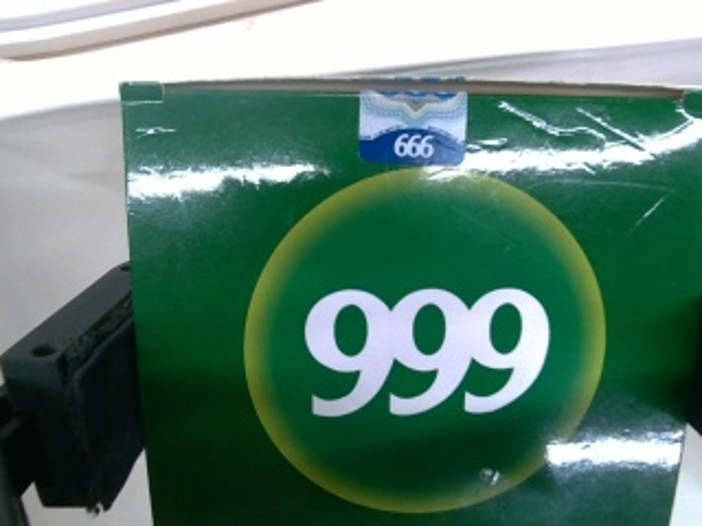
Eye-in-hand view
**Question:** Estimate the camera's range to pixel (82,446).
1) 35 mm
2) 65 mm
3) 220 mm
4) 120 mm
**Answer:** 2

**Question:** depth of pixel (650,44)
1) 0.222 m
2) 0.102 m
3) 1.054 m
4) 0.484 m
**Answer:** 1

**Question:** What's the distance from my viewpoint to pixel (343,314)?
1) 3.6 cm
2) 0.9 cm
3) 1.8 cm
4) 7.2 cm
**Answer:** 4

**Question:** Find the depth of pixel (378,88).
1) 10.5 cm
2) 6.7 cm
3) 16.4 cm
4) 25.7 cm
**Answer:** 2

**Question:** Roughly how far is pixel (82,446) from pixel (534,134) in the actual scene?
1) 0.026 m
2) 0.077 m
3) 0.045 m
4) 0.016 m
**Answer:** 2

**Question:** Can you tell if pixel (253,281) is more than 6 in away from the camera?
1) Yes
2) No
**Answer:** 2

